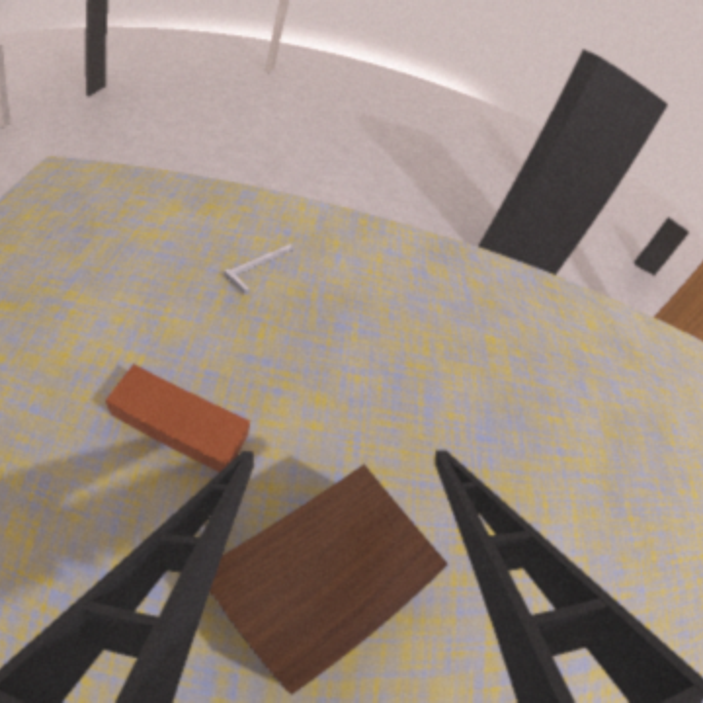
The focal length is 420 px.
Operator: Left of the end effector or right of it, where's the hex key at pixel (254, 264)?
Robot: That's left.
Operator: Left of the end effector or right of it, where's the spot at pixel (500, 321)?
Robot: That's right.
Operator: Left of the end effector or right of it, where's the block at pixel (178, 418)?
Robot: That's left.
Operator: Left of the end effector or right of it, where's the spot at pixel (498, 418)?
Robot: That's right.
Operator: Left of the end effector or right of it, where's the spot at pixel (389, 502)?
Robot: That's right.
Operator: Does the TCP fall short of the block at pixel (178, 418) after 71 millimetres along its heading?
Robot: No
